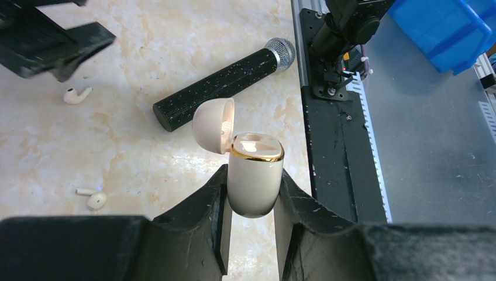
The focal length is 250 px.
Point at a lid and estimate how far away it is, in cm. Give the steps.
Position in the image: (214, 113)
Opposite edges: (213, 99), (213, 151)
Size in pixels = 151 − 99 = 52 px
True size ≈ 2.6 cm
Distance from the camera = focal length × true size ÷ size in pixels = 250 × 2.6 ÷ 52 = 12.5 cm
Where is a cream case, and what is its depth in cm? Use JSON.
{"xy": [255, 149], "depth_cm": 9.8}
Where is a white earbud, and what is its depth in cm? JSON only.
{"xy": [73, 99], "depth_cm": 28.8}
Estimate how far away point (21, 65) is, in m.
0.16
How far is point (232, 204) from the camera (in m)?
0.10
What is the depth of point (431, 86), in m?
0.55
